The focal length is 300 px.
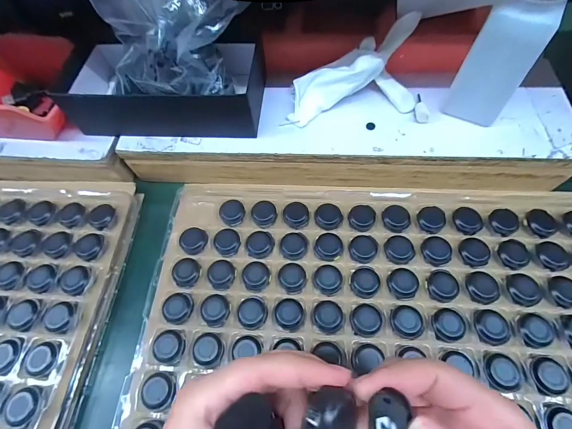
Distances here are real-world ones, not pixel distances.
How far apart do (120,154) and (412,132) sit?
32.3 centimetres

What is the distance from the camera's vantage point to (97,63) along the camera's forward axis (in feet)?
1.161

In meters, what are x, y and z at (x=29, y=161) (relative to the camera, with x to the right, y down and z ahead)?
(-0.290, -0.060, 0.339)

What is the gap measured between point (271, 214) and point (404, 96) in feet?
0.645

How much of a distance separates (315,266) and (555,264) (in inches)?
9.34

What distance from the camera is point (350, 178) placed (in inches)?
13.63

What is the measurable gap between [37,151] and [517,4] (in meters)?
0.477

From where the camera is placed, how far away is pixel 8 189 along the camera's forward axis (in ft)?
1.189

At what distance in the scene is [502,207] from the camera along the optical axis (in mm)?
329

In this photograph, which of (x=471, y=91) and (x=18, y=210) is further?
(x=18, y=210)

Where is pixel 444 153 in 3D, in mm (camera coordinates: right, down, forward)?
(162, -62, 306)

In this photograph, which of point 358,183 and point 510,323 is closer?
point 510,323

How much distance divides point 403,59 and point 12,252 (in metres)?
0.479

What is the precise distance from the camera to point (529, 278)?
0.291 meters

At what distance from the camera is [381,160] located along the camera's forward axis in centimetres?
31.7

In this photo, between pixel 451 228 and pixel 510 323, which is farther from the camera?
pixel 451 228

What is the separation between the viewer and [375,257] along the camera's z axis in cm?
31.4

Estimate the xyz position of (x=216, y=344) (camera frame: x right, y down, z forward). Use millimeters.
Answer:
(-66, 123, 283)

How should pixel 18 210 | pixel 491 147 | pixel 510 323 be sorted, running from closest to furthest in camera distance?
1. pixel 510 323
2. pixel 491 147
3. pixel 18 210

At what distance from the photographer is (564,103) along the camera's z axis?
32.4cm

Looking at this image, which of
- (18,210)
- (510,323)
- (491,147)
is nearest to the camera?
(510,323)

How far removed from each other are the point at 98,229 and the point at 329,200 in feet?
0.850

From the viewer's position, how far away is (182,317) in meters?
0.296
